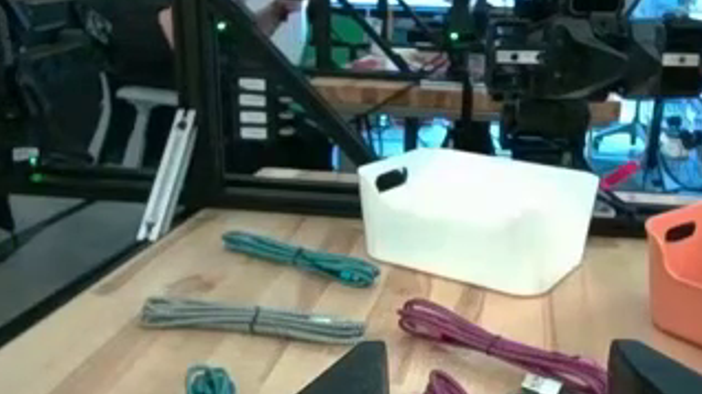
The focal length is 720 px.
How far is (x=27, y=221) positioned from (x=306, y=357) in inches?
120.14

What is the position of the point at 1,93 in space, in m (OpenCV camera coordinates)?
(-0.356, -0.104, 0.803)

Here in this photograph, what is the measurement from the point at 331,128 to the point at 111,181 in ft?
0.870

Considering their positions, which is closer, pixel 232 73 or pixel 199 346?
pixel 199 346

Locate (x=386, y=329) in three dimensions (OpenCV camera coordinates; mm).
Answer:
(27, 98, 524)

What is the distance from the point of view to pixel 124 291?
591mm

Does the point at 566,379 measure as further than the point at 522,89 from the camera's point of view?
No

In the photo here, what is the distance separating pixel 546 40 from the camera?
55.9 centimetres

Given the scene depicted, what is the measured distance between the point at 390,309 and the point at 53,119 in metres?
0.516

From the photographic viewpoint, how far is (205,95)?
773mm

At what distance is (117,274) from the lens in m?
0.627

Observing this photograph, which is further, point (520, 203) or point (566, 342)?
point (520, 203)

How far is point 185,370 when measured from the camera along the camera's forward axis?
469 mm

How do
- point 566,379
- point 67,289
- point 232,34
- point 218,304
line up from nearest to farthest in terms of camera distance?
point 566,379
point 218,304
point 67,289
point 232,34

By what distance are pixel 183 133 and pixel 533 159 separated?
1.173 feet

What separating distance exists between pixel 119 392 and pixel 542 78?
0.376 m

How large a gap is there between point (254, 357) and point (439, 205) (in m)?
0.297

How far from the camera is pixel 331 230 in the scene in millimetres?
734

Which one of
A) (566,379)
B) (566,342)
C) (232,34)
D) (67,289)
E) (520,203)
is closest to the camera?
(566,379)

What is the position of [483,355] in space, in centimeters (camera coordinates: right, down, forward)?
(9.2, 10.9, 48.1)

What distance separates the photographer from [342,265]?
24.12 inches

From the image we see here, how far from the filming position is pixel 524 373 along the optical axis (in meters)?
0.456

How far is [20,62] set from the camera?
32.21 inches
